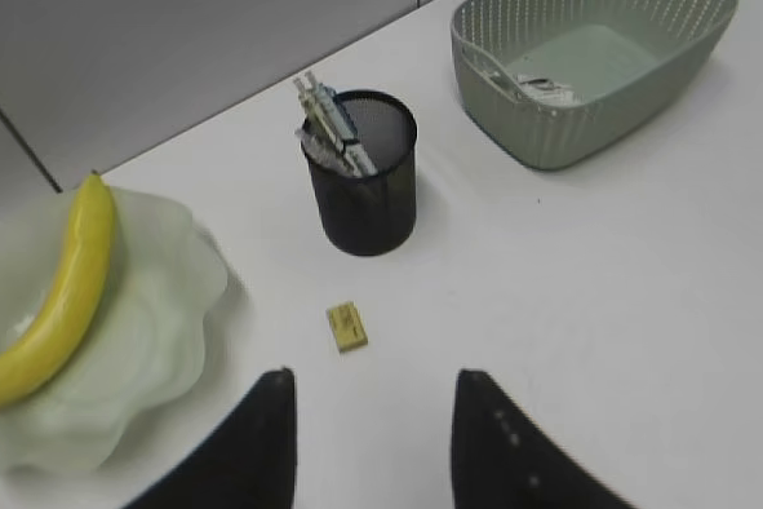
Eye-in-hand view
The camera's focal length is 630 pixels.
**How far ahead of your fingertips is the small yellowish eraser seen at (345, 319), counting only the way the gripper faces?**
30.7cm.

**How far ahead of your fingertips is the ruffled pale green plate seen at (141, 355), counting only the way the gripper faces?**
30.7cm.

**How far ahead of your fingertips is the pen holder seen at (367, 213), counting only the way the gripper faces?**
32.9cm.

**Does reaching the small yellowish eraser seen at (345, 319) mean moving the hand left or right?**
Left.

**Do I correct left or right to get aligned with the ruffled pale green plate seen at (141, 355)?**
Left.

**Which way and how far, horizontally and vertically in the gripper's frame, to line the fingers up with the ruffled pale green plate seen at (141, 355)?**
Left: 16.4cm, then down: 16.8cm.

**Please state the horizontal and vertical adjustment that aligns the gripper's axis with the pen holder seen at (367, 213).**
Right: 0.2cm, then down: 6.5cm.

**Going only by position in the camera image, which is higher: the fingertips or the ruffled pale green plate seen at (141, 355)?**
The ruffled pale green plate seen at (141, 355).

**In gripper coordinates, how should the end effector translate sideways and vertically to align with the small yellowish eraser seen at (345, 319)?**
Left: 1.4cm, then down: 13.8cm.

